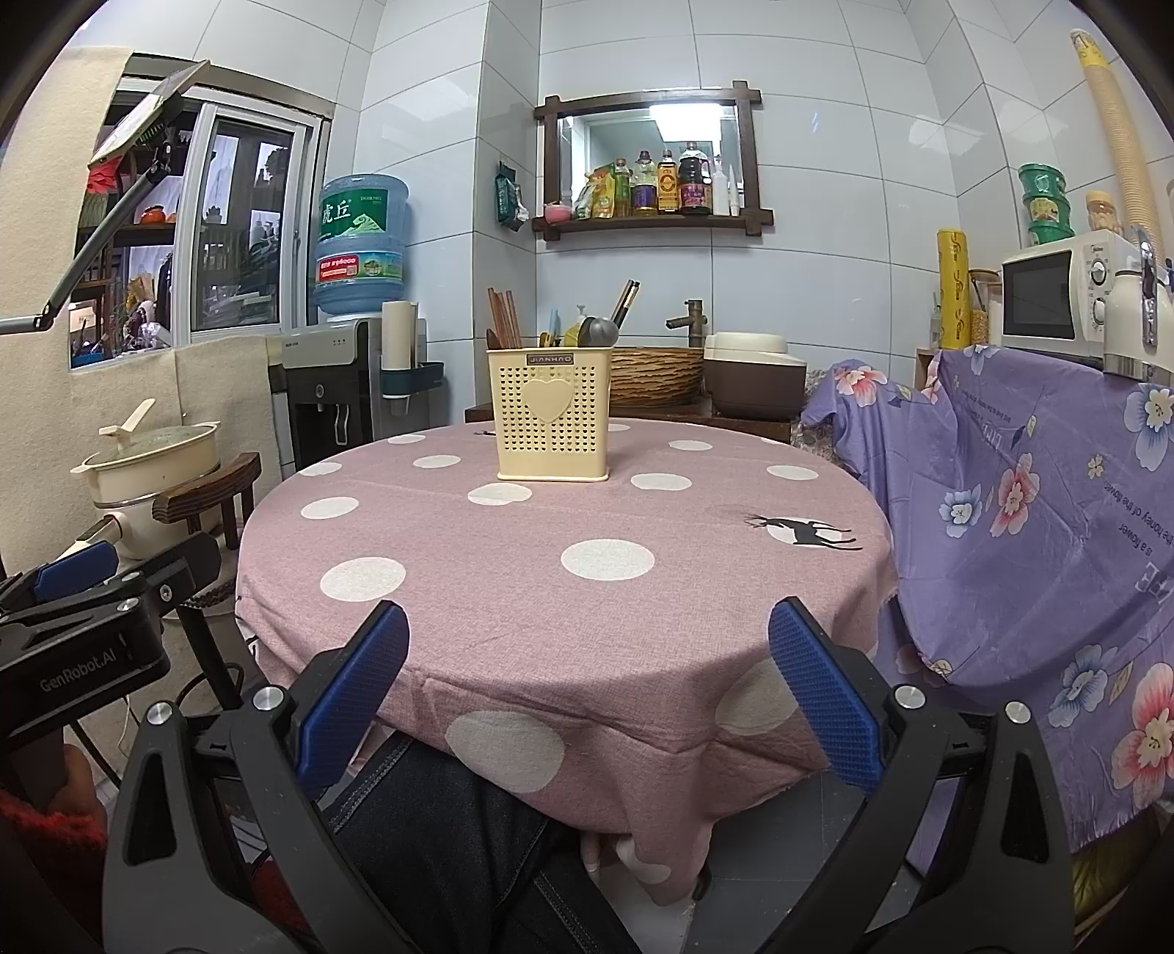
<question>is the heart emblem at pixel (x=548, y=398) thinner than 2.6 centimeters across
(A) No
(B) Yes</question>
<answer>A</answer>
